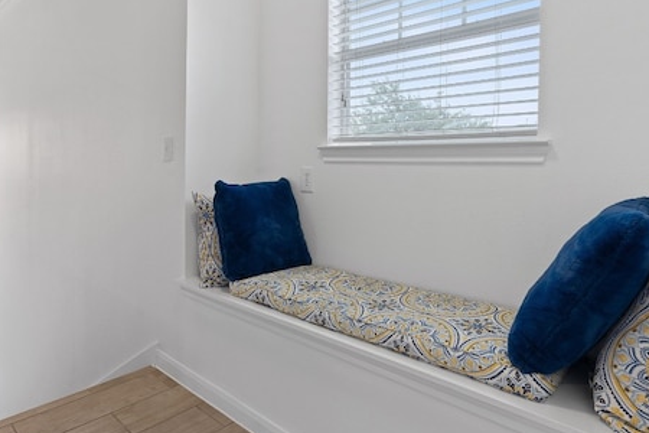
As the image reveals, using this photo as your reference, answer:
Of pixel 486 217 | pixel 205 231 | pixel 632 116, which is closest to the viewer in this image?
pixel 632 116

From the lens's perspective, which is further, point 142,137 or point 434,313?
point 142,137

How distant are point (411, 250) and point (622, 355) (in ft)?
2.97

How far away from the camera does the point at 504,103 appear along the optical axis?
1.69m

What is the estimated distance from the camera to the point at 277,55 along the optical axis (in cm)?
233

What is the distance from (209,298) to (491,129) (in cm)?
137

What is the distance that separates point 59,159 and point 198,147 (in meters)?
1.62

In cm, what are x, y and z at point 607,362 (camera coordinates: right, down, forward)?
(66, 34, 114)

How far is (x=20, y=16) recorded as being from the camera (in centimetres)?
353

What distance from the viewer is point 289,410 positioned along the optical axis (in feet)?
5.69

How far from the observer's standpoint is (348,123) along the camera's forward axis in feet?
7.02

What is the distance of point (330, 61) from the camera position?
2.14 metres

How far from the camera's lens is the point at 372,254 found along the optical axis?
2064 millimetres

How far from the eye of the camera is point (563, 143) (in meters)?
1.55

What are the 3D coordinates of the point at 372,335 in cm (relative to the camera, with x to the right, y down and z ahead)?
(15, 38, 150)

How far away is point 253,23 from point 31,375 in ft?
10.6

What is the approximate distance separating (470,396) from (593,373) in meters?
0.32

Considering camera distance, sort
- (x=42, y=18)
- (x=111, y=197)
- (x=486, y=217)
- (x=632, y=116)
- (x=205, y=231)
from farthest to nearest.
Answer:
(x=42, y=18), (x=111, y=197), (x=205, y=231), (x=486, y=217), (x=632, y=116)

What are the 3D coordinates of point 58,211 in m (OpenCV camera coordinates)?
(-1.97, -0.04, 3.12)

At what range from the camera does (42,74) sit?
10.7 feet

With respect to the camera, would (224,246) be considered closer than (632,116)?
No

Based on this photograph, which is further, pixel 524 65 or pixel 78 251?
pixel 78 251

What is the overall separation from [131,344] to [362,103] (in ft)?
5.96
